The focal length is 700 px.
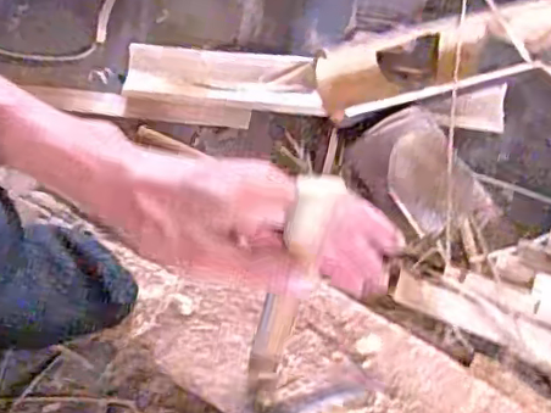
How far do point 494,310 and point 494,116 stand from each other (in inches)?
6.93

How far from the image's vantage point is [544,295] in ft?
1.899

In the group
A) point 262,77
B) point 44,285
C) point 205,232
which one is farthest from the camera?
point 262,77

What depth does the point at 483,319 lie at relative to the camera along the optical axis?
1.890 feet

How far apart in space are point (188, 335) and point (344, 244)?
190 millimetres

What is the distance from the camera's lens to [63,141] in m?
0.359

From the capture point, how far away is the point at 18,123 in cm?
35.4

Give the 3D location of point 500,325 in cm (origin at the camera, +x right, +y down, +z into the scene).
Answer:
(17.9, 9.4, 57.4)

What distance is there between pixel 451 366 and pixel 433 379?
0.019 metres

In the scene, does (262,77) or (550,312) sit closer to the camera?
(550,312)

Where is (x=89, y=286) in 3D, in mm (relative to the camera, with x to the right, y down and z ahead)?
(-136, 58, 517)

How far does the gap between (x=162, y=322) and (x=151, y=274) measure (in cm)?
3.7

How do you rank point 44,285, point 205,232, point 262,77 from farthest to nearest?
point 262,77 → point 44,285 → point 205,232

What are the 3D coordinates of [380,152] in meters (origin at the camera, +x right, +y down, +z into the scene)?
(0.086, -0.045, 0.579)

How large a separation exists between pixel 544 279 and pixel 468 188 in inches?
3.71

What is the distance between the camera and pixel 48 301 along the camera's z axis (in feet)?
1.682

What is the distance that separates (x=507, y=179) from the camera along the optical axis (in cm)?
64.0

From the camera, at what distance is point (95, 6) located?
0.651 m

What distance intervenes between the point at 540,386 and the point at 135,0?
0.484 meters

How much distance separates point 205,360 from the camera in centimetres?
53.2

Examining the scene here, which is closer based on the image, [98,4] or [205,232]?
[205,232]

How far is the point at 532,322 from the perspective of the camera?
22.75 inches

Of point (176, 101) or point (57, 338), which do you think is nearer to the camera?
point (57, 338)
